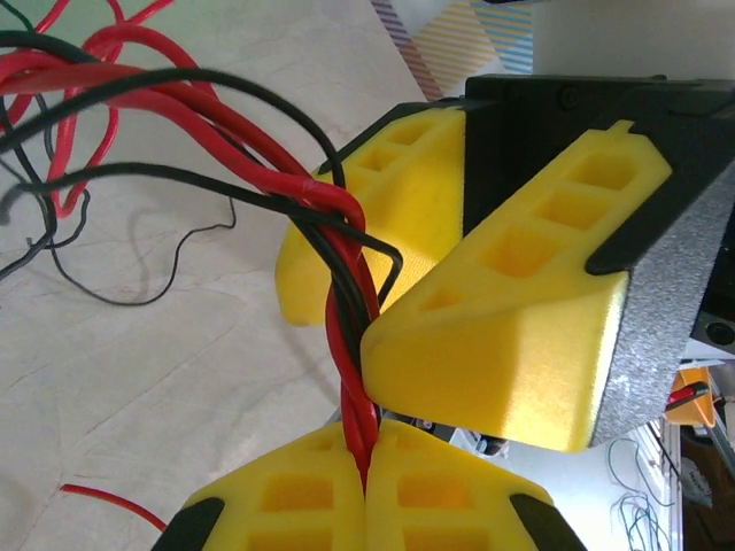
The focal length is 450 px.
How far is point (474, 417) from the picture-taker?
0.071 meters

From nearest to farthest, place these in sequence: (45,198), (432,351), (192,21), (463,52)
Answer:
(432,351)
(45,198)
(192,21)
(463,52)

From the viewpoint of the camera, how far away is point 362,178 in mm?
103

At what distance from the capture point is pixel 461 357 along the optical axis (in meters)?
0.065

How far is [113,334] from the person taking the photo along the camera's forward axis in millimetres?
234

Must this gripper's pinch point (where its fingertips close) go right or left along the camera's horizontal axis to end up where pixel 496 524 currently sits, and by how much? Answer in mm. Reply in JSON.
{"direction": "right", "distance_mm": 17}

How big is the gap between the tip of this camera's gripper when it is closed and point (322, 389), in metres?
0.229

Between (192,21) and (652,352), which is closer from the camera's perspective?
(652,352)

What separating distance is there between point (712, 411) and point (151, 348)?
2.540 ft

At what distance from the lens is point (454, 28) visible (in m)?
0.580

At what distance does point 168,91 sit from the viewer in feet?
0.213

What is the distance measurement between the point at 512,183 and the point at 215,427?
212 millimetres

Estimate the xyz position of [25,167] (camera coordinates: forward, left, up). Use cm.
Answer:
(22.4, 16.8, 5.5)

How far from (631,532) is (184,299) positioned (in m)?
0.642

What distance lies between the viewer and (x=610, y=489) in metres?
0.580

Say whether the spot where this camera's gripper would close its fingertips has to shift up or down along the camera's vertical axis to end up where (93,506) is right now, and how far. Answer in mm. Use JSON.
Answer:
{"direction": "down", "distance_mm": 71}

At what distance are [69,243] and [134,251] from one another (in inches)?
1.28

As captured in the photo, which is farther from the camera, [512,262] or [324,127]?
[324,127]

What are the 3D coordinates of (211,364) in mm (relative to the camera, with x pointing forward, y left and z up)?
(267, 88, -52)

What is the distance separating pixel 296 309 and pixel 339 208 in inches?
1.16

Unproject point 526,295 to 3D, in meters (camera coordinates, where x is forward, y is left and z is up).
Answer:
(0.063, -0.023, -0.003)

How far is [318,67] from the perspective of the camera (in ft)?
1.405

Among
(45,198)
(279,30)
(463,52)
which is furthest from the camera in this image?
(463,52)

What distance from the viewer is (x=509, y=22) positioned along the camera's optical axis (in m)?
0.547

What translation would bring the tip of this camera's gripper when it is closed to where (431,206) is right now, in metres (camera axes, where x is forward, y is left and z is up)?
(0.018, -0.016, 0.053)

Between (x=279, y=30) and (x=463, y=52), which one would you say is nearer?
(x=279, y=30)

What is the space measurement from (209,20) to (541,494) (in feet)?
1.296
